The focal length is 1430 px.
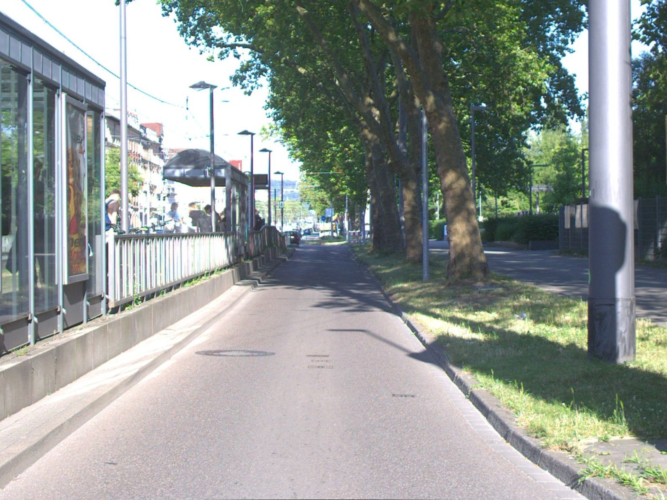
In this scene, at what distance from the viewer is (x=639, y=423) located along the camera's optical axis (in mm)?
10727

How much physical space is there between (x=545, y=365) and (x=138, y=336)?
487 cm

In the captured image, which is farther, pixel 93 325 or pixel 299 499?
pixel 93 325

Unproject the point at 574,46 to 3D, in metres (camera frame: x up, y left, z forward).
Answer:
(8.39, -10.02, 59.39)

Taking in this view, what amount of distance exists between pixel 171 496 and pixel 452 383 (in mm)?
7206

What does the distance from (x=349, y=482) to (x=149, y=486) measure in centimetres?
126

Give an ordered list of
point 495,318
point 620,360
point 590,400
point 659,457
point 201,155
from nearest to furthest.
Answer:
point 659,457 < point 590,400 < point 620,360 < point 495,318 < point 201,155

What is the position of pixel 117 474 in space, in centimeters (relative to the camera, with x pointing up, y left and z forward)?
(-141, 137, 903)

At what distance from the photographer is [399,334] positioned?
870 inches

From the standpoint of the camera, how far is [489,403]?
13041mm

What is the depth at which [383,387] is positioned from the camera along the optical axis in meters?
14.6

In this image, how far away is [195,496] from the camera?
835 centimetres

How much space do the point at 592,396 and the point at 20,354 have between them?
5072 millimetres

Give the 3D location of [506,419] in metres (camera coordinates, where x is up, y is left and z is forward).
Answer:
(-1.41, -1.45, 11.97)

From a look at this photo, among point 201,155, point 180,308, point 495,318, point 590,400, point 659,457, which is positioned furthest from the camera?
point 201,155

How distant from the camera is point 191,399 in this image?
13.2 m

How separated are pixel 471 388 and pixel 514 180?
63497 millimetres

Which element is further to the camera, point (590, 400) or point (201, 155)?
point (201, 155)

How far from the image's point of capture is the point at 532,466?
9.78m

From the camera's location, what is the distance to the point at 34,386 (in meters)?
11.2

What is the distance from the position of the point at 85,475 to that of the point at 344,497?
175cm

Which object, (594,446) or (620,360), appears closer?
(594,446)

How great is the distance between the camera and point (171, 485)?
347 inches
